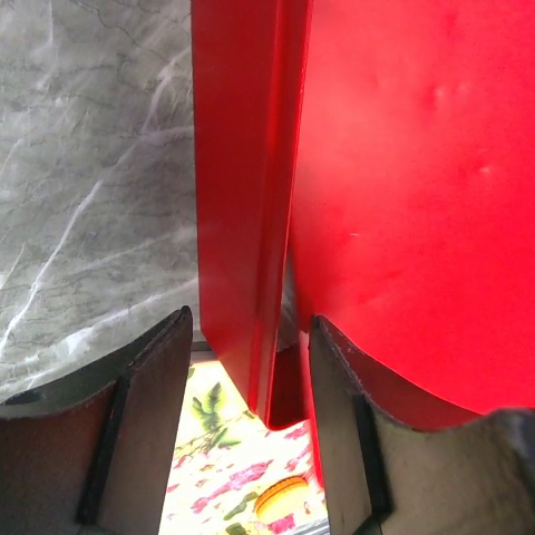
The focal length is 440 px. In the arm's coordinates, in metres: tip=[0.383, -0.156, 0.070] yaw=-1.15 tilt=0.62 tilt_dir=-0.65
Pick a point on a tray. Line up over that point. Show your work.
Tray: at (285, 497)
Spot straight below the gripper: (185, 246)
Gap right in the picture ≈ 0.057 m
Gap up in the picture ≈ -0.252 m
Picture right, in the arm's axes = (cos(yaw), sin(yaw)) = (cos(-1.15), sin(-1.15)) = (0.408, -0.913)
Picture up, in the arm's axes = (-sin(yaw), cos(yaw)) = (0.913, 0.408)
Move = gap right * picture right + gap up * picture up = 0.057 * (0.408, -0.913) + (-0.252) * (0.913, 0.408) = (-0.207, -0.155) m
New position = tip + move = (0.383, -0.156) + (-0.207, -0.155) = (0.176, -0.311) m
Distance to move = sqrt((-0.207)^2 + (-0.155)^2) = 0.259 m
Lined up to begin with (within 0.02 m)? 0.259 >= 0.02, so no
